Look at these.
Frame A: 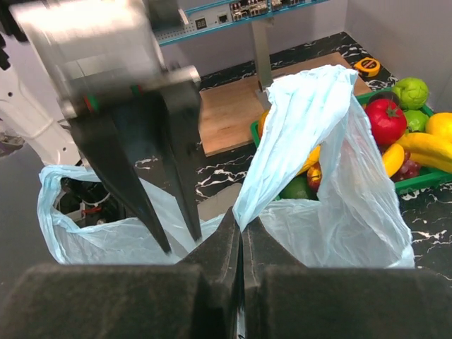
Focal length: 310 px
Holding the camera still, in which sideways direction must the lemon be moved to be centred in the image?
Left
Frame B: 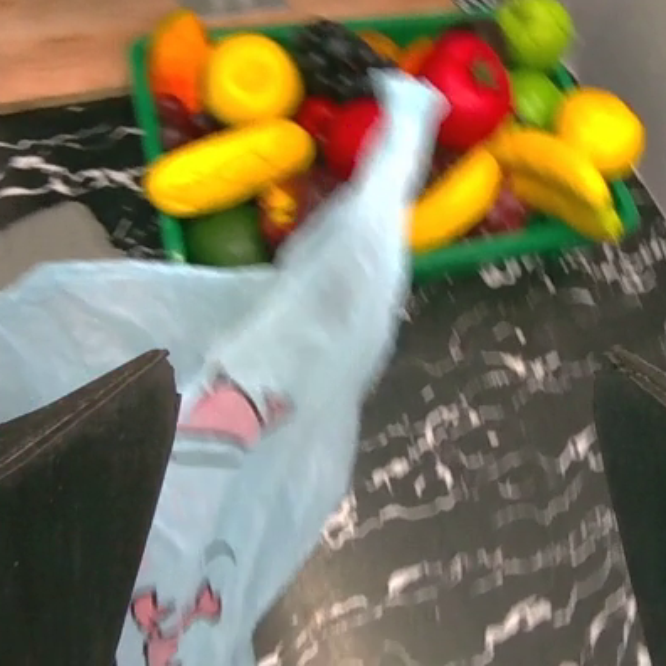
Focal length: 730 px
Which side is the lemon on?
Right
